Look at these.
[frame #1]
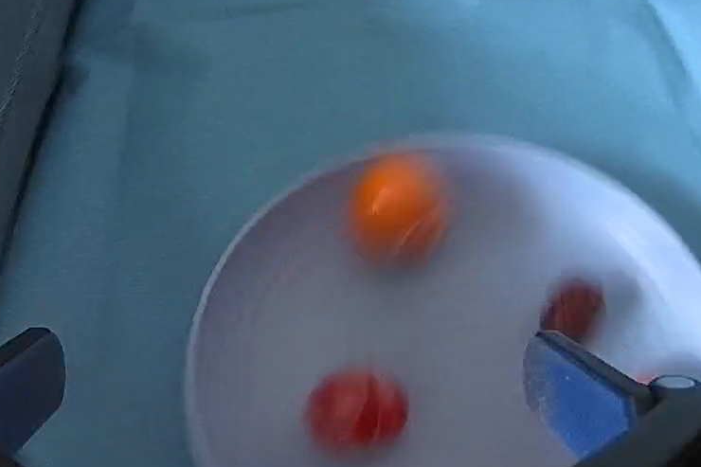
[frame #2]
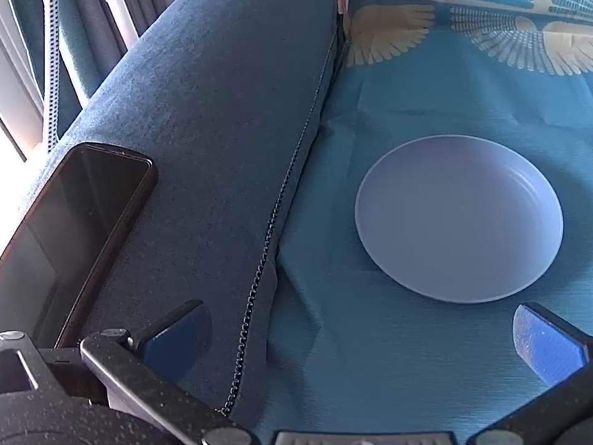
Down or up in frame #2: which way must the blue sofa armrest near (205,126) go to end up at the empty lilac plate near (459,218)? down
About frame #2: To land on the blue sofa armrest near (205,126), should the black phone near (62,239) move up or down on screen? up
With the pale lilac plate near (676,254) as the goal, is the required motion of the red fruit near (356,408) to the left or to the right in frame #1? right
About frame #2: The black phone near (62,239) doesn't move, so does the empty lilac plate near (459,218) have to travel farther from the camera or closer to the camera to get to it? closer
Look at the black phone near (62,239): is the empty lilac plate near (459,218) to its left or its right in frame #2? right
